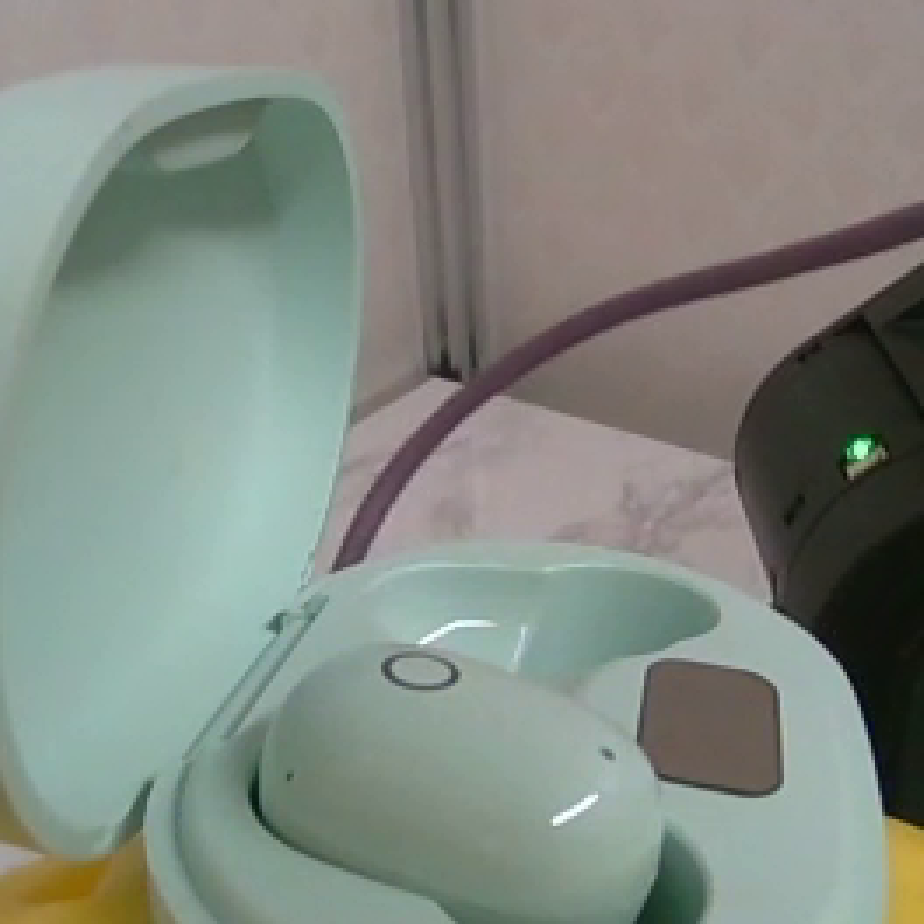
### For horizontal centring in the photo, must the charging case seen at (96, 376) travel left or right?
right

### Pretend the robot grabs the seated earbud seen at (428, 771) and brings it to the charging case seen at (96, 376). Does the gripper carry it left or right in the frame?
left

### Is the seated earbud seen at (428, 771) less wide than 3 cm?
yes

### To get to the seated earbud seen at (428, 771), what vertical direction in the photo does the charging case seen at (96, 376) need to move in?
down

